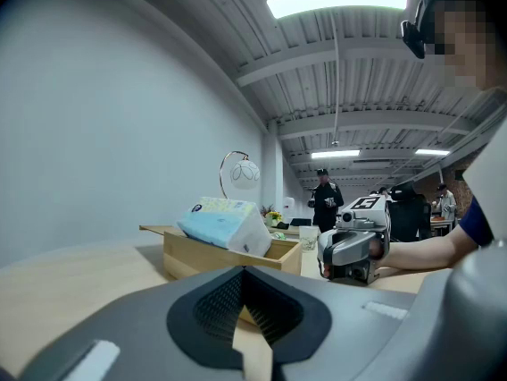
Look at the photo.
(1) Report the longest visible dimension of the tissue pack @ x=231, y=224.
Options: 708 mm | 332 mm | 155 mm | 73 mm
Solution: 155 mm
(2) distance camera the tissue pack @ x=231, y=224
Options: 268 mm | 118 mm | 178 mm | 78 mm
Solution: 178 mm
